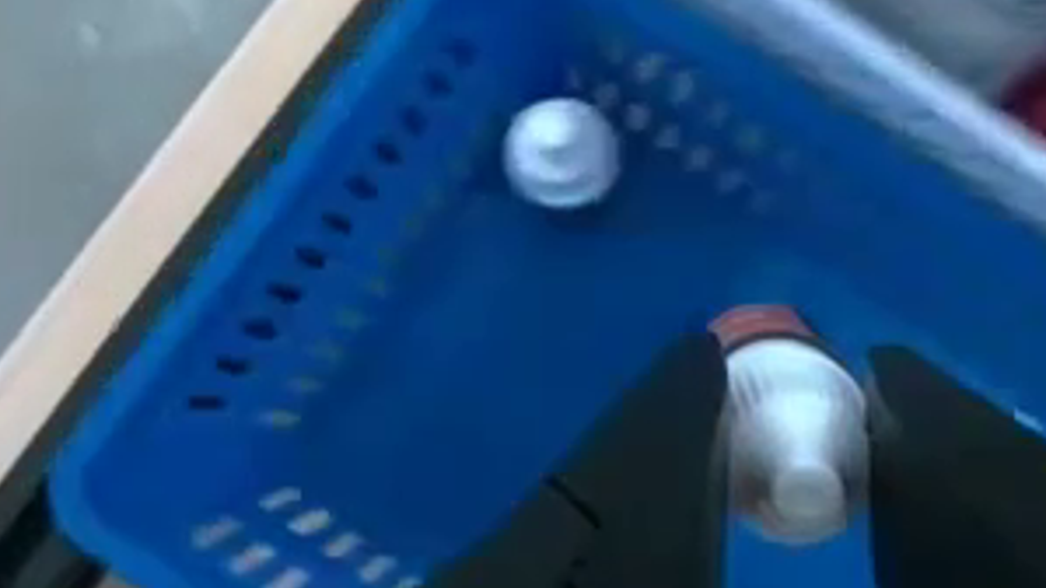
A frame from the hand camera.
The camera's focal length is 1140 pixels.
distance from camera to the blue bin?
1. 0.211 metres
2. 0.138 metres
1
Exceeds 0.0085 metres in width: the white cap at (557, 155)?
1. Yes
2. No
1
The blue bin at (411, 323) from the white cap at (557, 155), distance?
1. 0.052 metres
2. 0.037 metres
1
